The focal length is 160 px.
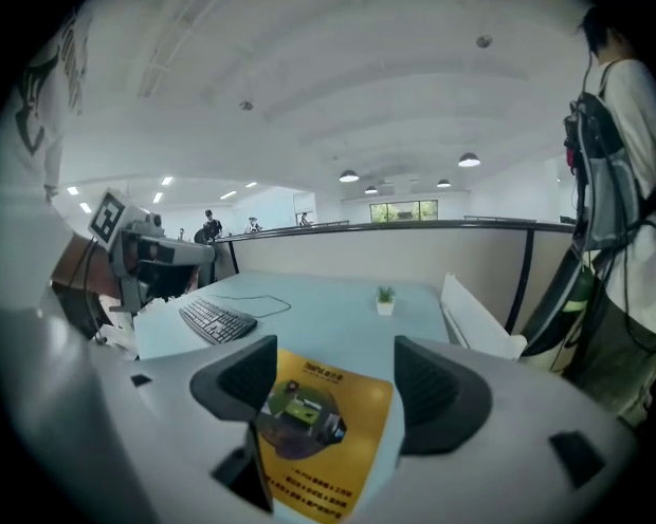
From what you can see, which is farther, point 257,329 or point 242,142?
point 242,142

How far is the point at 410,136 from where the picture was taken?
365.5cm

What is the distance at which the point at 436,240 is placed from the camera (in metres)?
0.596

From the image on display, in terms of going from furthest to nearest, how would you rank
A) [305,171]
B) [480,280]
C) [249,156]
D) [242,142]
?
[305,171] > [249,156] > [242,142] > [480,280]

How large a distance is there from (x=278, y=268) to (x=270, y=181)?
3.611 m

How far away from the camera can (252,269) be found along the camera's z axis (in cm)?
116.0

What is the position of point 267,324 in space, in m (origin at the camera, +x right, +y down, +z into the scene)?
(-0.201, 0.208, 0.490)

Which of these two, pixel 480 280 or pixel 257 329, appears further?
pixel 480 280

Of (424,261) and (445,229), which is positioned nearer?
(445,229)

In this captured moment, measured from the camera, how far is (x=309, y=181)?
509.2cm

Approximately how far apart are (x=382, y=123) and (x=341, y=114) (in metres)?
1.162

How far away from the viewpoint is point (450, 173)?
4834mm

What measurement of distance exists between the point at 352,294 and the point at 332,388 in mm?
411

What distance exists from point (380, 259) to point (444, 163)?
23.029 feet

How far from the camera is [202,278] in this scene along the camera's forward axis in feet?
3.899

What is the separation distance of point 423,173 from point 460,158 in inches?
118.76

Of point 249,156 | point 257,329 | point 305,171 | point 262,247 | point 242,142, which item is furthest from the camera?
point 305,171

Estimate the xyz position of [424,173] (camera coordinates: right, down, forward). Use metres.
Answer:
(3.982, -3.641, 5.383)

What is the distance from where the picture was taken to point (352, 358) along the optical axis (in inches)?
13.14

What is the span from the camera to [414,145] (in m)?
4.035

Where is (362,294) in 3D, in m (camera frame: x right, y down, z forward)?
(0.141, 0.133, 0.637)

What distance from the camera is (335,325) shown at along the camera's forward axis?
460mm

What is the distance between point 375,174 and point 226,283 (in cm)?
714.7
